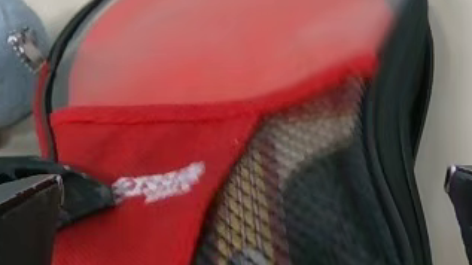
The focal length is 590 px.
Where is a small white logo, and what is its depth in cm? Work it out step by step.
Position in the image: (155, 188)
Endpoints: (113, 194), (199, 177)
Size in the image = sqrt((199 - 113)**2 + (194 - 177)**2) = 88 px
Actual size ~ 3.0 cm
Distance = focal length * actual size / size in the image = 590 * 3.0 / 88 = 20.1 cm
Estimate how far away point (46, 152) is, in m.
0.235
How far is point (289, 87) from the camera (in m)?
0.206
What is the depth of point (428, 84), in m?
0.217
